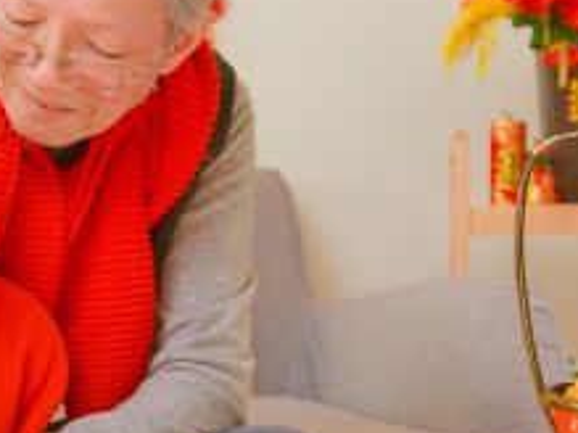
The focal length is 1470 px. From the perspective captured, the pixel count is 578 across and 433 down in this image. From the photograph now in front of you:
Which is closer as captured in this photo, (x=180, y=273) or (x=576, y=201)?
(x=180, y=273)

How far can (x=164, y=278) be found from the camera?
1529 mm

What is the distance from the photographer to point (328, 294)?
122 inches

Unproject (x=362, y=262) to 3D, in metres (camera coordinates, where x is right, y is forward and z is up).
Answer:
(0.15, 3.12, -0.10)

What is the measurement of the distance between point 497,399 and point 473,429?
7 centimetres

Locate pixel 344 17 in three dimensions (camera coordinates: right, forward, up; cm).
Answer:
(11, 308, 41)

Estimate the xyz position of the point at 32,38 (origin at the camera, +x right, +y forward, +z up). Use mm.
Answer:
(-223, 1276, 156)

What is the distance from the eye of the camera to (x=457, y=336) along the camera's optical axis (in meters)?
2.28

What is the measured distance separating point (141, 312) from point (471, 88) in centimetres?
185

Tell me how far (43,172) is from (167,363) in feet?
0.74

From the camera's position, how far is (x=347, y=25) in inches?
121

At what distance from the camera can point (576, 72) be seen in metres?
2.72

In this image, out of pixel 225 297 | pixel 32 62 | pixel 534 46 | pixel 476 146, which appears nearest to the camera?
pixel 32 62

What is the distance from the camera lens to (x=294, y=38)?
304 cm

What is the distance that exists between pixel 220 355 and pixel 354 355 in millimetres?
1083

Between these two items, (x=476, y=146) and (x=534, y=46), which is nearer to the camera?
(x=534, y=46)

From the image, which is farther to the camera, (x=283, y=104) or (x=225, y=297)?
(x=283, y=104)

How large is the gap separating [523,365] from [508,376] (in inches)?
1.4

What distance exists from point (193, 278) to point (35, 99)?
30 centimetres

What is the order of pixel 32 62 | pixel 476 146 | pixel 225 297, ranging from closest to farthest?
pixel 32 62 < pixel 225 297 < pixel 476 146

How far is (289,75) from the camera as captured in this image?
120 inches

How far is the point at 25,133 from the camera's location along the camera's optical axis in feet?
4.47

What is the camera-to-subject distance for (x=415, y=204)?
3.16 meters
